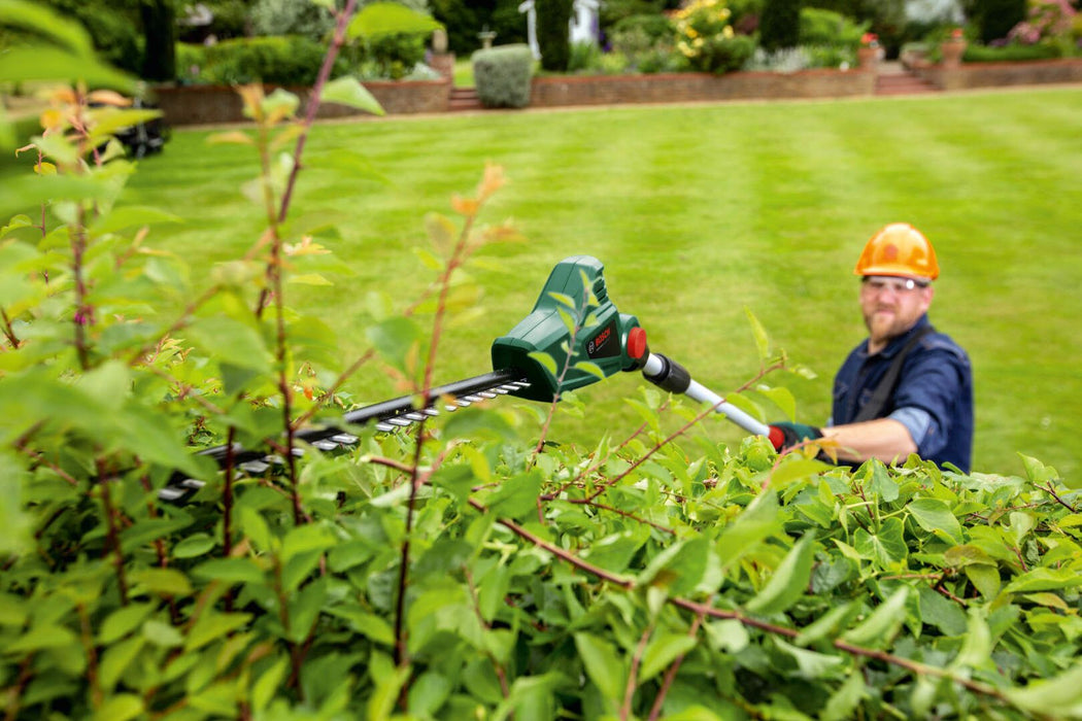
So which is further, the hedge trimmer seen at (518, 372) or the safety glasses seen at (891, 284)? I think the safety glasses.
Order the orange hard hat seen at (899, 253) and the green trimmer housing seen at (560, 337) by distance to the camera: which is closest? The green trimmer housing, it seems.
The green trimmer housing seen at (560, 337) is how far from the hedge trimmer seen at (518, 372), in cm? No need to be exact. That's roughly 8 centimeters.
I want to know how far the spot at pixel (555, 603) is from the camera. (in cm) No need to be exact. 131 centimeters, roughly.
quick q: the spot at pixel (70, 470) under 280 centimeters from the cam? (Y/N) Y.
